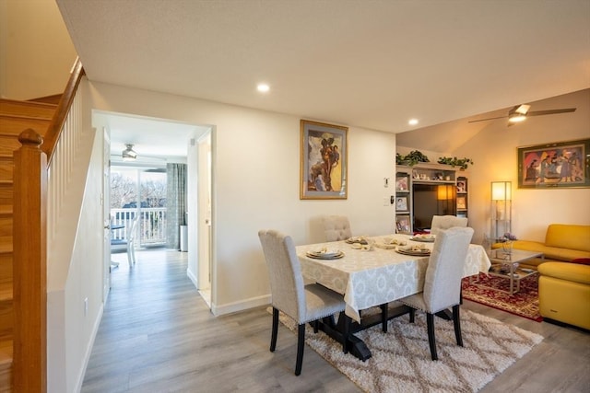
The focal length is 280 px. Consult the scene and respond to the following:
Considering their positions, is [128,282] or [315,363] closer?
[315,363]

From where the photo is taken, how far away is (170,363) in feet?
7.20

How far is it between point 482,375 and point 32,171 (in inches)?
120

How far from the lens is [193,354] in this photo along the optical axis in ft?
7.56

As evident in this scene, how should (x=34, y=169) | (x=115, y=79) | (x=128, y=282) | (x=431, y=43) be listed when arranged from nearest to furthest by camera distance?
(x=34, y=169) < (x=431, y=43) < (x=115, y=79) < (x=128, y=282)

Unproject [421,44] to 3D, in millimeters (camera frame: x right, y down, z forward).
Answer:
(893, -1072, 1969)

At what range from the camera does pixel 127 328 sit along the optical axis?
2762 millimetres

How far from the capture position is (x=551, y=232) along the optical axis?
4895 millimetres

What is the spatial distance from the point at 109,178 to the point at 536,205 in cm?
740

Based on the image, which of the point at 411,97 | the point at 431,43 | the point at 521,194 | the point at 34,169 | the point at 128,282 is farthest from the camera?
the point at 521,194

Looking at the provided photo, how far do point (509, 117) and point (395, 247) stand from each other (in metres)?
2.76

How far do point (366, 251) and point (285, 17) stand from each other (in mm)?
1958

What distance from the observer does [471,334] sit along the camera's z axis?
8.40 ft

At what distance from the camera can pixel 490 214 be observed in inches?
238

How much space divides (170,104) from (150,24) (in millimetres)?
1229

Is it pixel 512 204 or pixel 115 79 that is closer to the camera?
pixel 115 79

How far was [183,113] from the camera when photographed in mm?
2945

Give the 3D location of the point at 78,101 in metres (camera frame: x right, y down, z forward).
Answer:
(-1.85, -0.81, 2.39)

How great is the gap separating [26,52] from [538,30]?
4.99 metres

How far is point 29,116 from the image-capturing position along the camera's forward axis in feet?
8.66

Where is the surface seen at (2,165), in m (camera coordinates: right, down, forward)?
(-2.23, -0.24, 2.13)

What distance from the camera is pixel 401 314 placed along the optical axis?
2635mm

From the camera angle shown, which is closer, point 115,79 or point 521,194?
point 115,79
